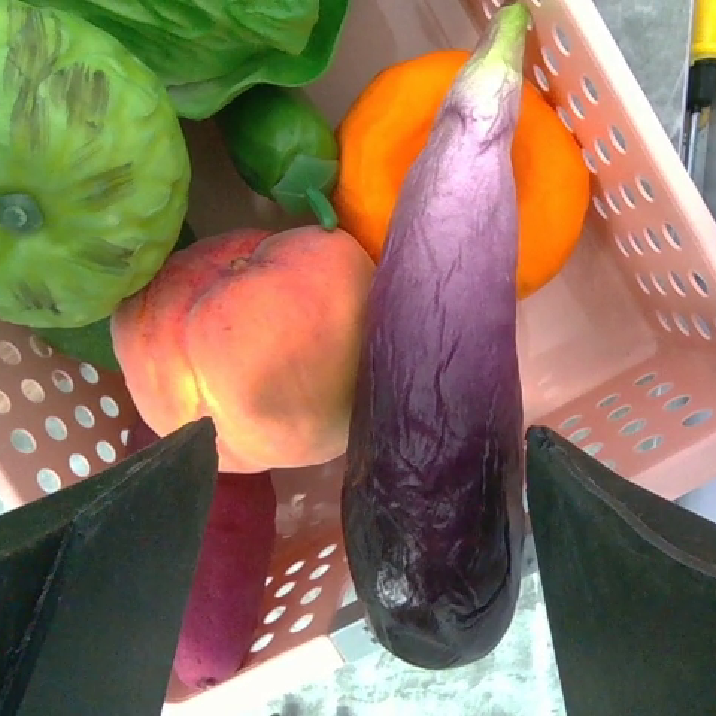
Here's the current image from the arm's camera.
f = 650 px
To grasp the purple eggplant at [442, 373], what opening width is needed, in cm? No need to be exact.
4 cm

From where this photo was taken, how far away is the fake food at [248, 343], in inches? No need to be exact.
6 in

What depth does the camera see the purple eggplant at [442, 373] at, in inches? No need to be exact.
6 in

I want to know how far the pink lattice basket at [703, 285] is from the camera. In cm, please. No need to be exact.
17 cm

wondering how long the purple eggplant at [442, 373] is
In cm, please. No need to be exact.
13 cm

